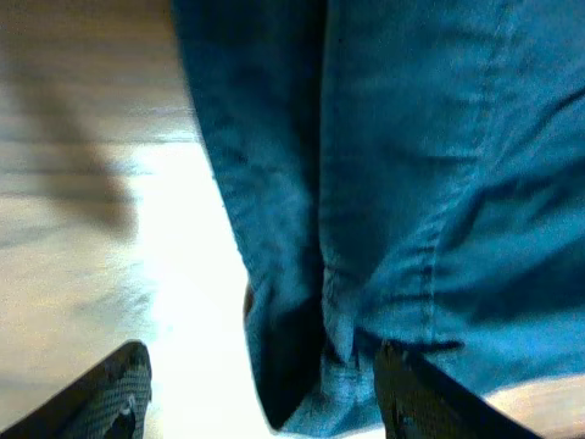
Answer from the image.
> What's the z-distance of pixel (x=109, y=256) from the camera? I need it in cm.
I'd estimate 11.1 centimeters.
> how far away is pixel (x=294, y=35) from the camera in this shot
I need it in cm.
Looks like 9.5 centimeters.
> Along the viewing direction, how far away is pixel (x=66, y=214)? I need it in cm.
It's roughly 10.1 centimeters from the lens.
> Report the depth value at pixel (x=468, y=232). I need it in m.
Close to 0.139 meters.
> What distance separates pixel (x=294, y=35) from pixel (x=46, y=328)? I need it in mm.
113 millimeters
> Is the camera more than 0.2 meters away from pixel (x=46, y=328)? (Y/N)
N.
